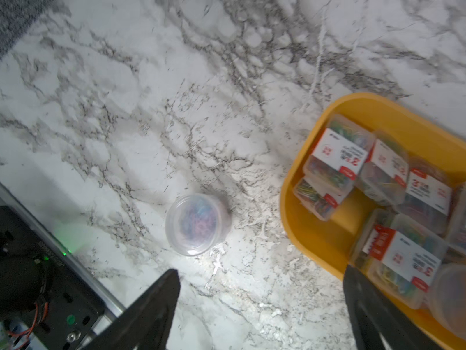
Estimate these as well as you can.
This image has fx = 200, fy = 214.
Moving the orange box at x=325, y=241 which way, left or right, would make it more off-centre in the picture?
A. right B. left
A
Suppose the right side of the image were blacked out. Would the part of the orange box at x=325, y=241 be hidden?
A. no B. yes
B
